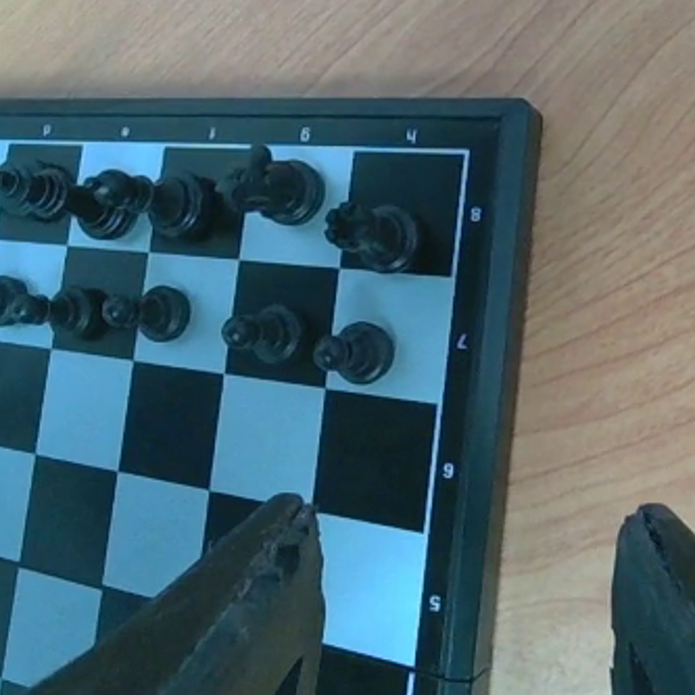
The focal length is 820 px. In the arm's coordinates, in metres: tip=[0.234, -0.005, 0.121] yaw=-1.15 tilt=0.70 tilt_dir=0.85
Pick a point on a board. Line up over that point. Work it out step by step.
Board: at (9, 487)
Where the gripper would land: (633, 450)
Offset right in the image ≈ -0.184 m
Offset up in the image ≈ -0.014 m
Image right, in the arm's axes = (cos(yaw), sin(yaw)) = (cos(-1.15), sin(-1.15)) = (0.408, -0.913)
Image up, in the arm's axes = (-sin(yaw), cos(yaw)) = (0.913, 0.408)
Move = offset right × image right + offset up × image up = -0.184 × (0.408, -0.913) + (-0.014) × (0.913, 0.408) = (-0.088, 0.162) m
Target = tip + move = (0.234, -0.005) + (-0.088, 0.162) = (0.146, 0.157) m
Distance to move = √((-0.088)² + 0.162²) = 0.184 m
Lined up before the move (within 0.02 m)? 0.184 ≥ 0.02, so no
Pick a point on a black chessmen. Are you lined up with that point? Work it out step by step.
Black chessmen: at (362, 353)
Where the gripper would land: (633, 450)
Offset right in the image ≈ -0.061 m
Offset up in the image ≈ 0.024 m
Image right, in the arm's axes = (cos(yaw), sin(yaw)) = (cos(-1.15), sin(-1.15)) = (0.408, -0.913)
Image up, in the arm's axes = (-sin(yaw), cos(yaw)) = (0.913, 0.408)
Move = offset right × image right + offset up × image up = -0.061 × (0.408, -0.913) + 0.024 × (0.913, 0.408) = (-0.003, 0.065) m
Target = tip + move = (0.234, -0.005) + (-0.003, 0.065) = (0.231, 0.060) m
Distance to move = √((-0.003)² + 0.065²) = 0.065 m
Lined up (within 0.02 m)? 0.065 ≥ 0.02, so no
